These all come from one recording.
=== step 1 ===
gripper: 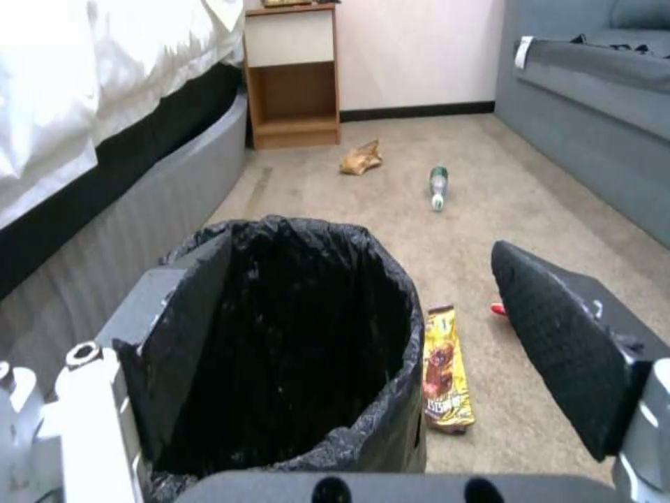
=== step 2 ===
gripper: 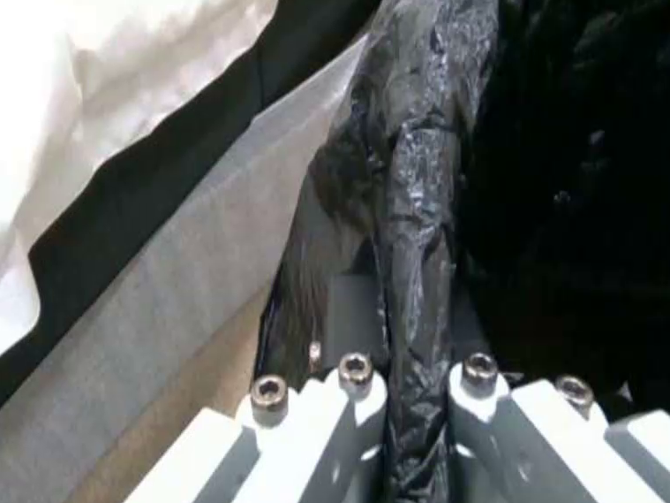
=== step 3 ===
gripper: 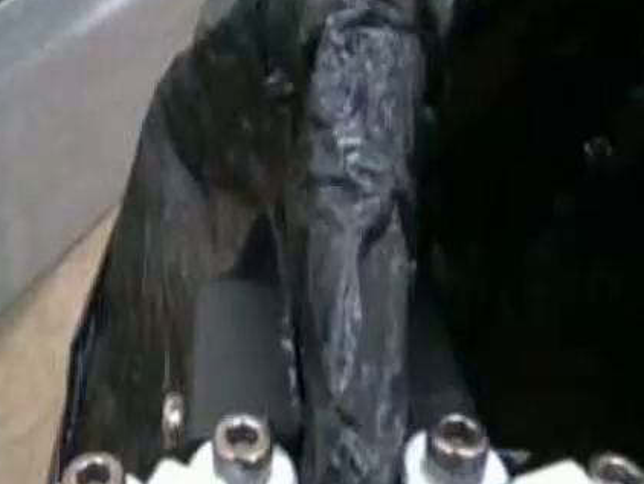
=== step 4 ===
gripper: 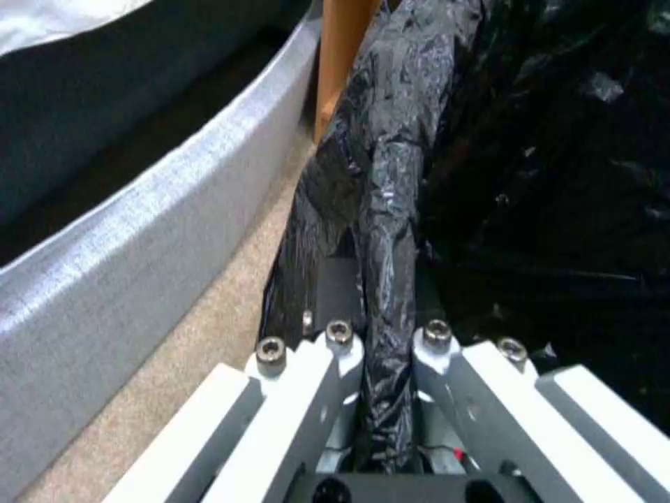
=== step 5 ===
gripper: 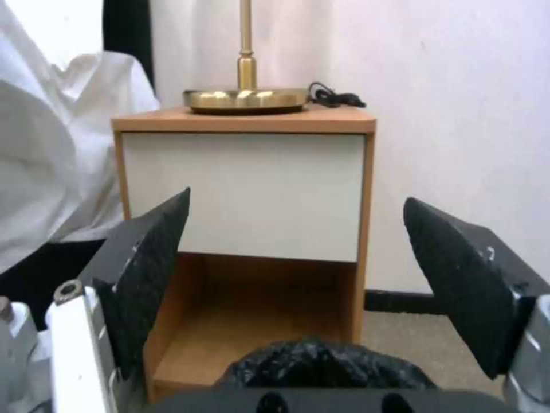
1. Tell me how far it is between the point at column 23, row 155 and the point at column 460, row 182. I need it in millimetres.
831 millimeters
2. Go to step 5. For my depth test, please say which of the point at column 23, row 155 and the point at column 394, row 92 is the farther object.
the point at column 394, row 92
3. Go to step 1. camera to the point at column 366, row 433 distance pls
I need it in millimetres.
206 millimeters
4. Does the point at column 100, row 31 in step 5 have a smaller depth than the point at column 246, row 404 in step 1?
no
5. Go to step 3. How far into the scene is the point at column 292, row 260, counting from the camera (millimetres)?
103 millimeters
